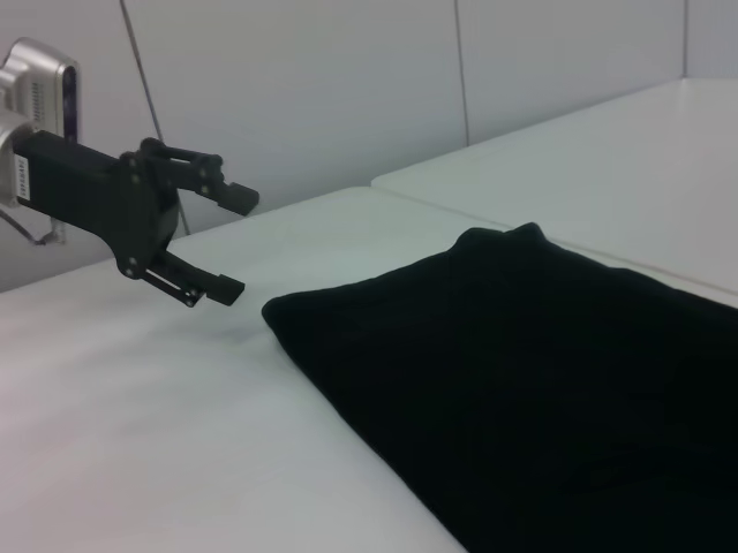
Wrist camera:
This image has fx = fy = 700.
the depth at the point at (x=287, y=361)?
Approximately 0.467 m
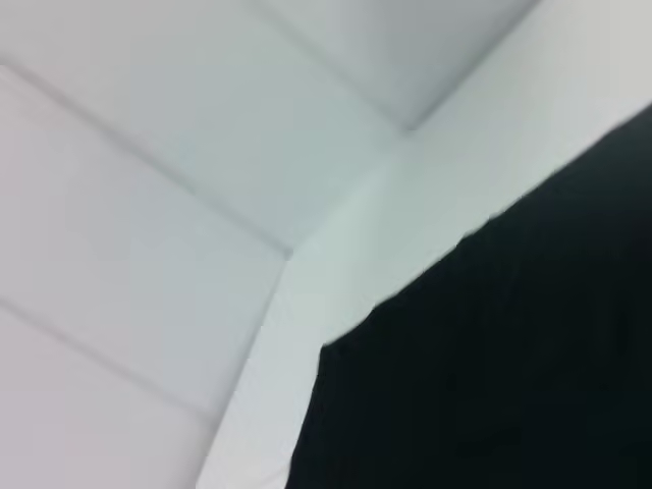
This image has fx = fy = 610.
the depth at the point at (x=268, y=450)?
Approximately 0.777 m
